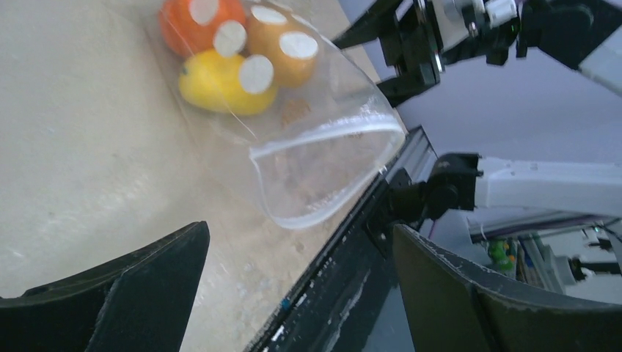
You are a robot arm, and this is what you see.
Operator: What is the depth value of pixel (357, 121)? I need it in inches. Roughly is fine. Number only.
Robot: 9
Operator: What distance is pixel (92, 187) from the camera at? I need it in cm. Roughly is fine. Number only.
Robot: 24
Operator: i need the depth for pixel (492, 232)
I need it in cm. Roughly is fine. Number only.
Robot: 77
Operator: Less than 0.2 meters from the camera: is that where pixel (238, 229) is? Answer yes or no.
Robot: no
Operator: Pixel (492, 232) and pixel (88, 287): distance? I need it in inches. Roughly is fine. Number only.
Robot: 34
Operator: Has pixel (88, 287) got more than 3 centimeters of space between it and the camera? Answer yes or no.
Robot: yes
